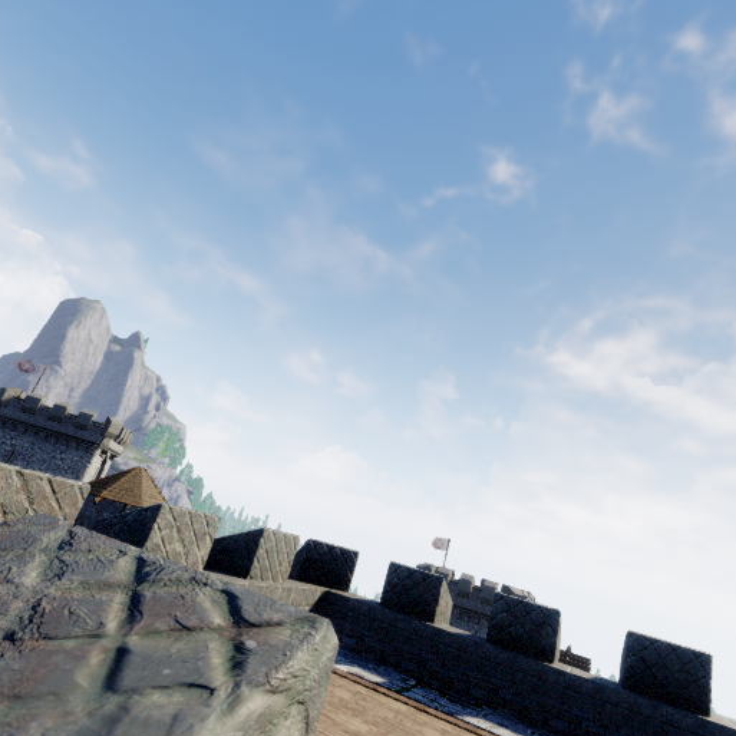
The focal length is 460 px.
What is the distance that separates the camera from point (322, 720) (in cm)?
580

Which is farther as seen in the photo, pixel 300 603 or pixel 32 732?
pixel 300 603

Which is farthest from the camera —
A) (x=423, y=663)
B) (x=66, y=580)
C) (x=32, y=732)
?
(x=423, y=663)

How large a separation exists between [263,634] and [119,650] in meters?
0.30

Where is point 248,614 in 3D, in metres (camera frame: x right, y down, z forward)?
(-0.30, 0.64, 1.17)

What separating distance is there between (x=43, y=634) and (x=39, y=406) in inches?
2403

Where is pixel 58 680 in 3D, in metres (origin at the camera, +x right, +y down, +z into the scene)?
(-0.59, 0.61, 0.90)

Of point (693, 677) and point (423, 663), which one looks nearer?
point (693, 677)

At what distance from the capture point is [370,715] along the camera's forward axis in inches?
252

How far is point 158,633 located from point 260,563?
8.82 m

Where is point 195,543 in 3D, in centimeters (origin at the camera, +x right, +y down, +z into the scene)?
(-280, 295, 769)

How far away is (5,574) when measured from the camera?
131 cm

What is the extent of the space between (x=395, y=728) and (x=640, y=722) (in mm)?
4577

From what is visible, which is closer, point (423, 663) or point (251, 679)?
point (251, 679)

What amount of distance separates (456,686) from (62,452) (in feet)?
181

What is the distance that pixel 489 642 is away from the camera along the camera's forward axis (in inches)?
354

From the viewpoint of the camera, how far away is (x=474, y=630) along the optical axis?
44.7 m

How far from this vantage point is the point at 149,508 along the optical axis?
7.16 m

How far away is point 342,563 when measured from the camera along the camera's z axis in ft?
36.9

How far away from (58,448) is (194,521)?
5368cm

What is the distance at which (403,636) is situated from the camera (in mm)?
9495

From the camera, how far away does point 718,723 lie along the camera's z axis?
6.84 metres

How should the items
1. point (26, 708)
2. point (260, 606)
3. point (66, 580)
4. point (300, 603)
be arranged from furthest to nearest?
1. point (300, 603)
2. point (66, 580)
3. point (260, 606)
4. point (26, 708)
